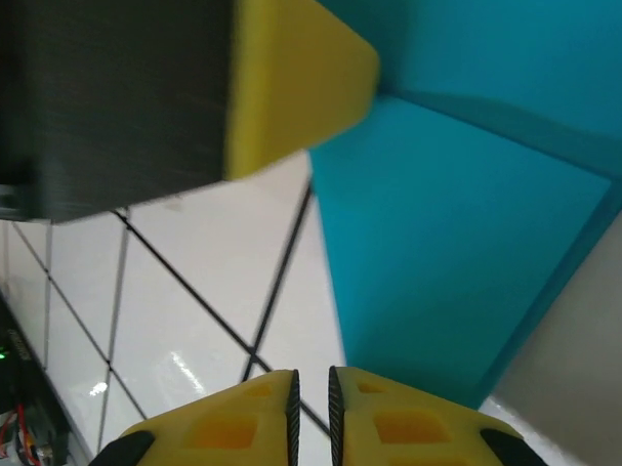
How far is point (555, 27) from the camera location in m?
0.08

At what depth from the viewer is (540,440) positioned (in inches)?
3.48

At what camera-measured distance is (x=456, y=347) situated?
96 millimetres

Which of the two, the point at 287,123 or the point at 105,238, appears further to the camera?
the point at 105,238

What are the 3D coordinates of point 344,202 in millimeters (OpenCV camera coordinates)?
(9, -8, 112)

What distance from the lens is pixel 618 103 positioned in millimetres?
72

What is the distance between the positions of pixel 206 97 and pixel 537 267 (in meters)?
0.07

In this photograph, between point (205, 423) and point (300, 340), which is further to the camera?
point (300, 340)

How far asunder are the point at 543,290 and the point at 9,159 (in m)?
0.11

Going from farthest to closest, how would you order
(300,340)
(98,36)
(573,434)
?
(300,340)
(573,434)
(98,36)

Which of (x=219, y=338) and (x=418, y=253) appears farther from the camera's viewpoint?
(x=219, y=338)

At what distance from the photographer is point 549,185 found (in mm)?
80

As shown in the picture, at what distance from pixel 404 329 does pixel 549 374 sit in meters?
0.03

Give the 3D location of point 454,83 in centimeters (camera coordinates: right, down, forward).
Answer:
(3.2, -3.3, 8.9)

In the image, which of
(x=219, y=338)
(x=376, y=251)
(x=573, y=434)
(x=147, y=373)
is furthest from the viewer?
(x=147, y=373)

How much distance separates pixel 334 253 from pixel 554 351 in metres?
0.06

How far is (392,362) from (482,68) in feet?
0.24

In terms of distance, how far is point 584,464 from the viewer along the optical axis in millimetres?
84

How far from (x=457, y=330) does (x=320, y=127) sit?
0.06m

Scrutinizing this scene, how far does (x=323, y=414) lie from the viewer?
13.0 centimetres

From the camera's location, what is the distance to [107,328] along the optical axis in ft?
0.78

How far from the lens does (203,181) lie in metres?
0.07

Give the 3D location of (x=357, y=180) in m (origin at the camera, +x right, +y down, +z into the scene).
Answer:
(0.012, -0.014, 0.108)
